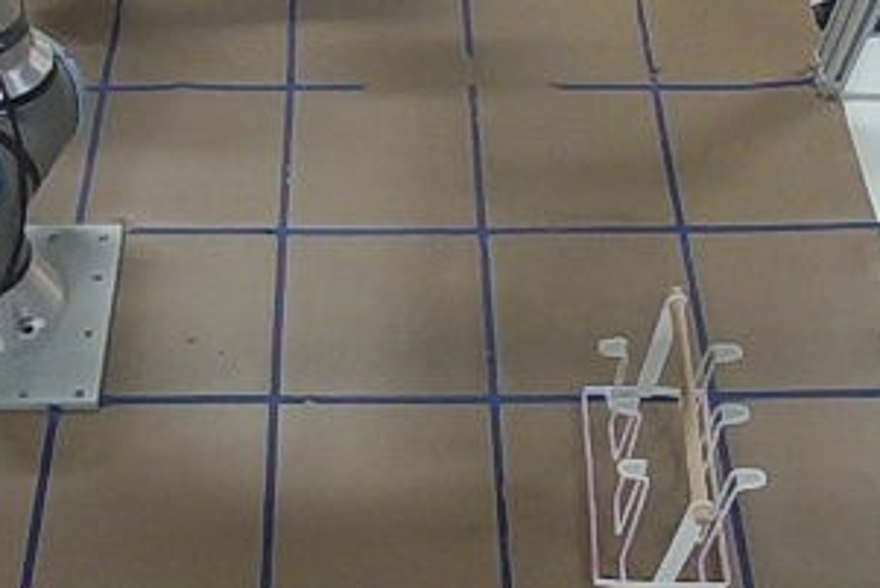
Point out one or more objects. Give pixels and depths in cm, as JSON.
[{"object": "white wire cup rack", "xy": [659, 490], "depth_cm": 111.8}]
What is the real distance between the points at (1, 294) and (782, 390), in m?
0.84
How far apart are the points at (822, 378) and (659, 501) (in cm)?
25.0
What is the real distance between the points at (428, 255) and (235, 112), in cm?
34.1
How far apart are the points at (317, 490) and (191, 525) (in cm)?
13.5
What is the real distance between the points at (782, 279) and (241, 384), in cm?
63.9
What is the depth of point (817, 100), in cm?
139.7
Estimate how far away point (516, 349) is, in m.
1.21
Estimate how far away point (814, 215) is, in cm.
130.6
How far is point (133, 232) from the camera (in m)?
1.30
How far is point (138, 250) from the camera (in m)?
1.29
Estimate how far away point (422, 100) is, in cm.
141.1
